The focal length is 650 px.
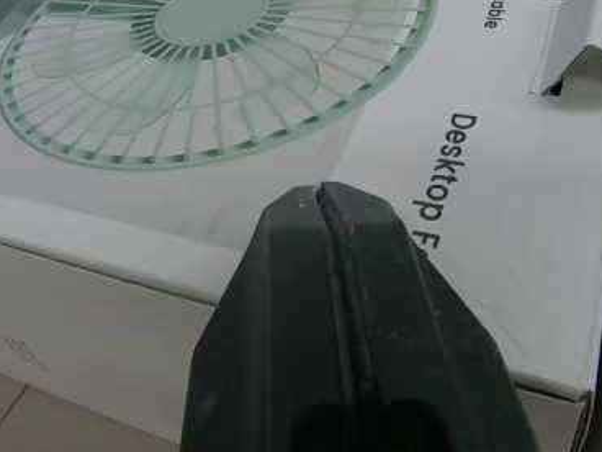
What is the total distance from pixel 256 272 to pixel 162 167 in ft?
0.199

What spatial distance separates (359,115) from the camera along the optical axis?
0.128 m

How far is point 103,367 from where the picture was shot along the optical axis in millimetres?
156

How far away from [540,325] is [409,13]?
8.3 cm

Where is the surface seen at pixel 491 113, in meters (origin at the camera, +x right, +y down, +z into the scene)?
(0.037, -0.022, 0.124)

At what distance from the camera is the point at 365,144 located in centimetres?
12.2

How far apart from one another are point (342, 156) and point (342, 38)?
0.124 feet

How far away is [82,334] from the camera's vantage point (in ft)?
0.474

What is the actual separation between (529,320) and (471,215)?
0.021 meters

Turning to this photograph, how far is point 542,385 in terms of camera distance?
0.293 ft

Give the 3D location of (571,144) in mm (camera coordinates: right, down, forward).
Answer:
(49, -15, 116)

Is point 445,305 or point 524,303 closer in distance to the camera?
point 445,305

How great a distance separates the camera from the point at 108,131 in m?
0.136

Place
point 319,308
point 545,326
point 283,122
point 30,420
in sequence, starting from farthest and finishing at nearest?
1. point 30,420
2. point 283,122
3. point 545,326
4. point 319,308

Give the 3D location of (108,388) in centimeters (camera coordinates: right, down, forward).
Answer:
(-4.9, 4.1, 16.8)

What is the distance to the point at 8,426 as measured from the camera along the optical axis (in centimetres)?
19.5

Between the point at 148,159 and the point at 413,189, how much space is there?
0.174 feet

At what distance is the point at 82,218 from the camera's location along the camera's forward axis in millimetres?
122

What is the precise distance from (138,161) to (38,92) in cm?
4.2

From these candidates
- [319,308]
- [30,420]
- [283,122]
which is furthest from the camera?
[30,420]

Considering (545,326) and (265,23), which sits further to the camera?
(265,23)

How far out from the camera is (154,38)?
157mm
